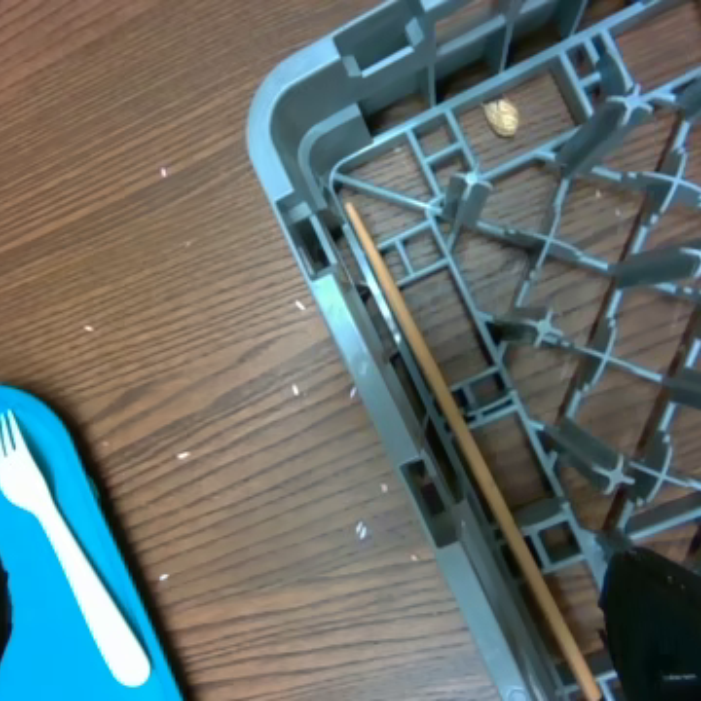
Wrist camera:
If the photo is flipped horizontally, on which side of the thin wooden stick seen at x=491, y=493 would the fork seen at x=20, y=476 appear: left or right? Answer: right
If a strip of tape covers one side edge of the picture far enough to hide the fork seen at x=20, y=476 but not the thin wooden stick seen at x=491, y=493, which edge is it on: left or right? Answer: left
